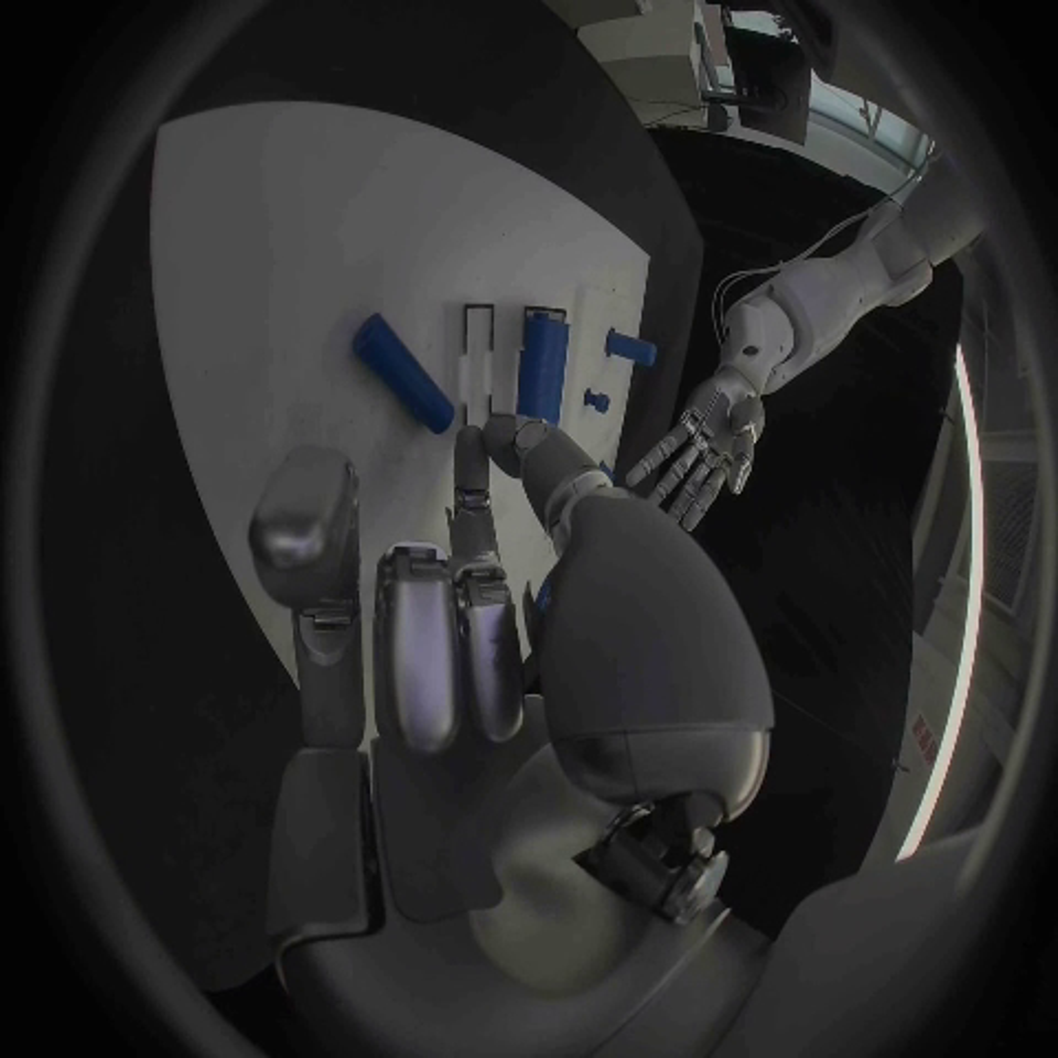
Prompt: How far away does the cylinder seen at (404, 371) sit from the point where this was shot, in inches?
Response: 4.2 inches

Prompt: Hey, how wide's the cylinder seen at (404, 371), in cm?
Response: 1.5 centimetres

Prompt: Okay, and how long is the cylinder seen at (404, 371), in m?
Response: 0.053 metres

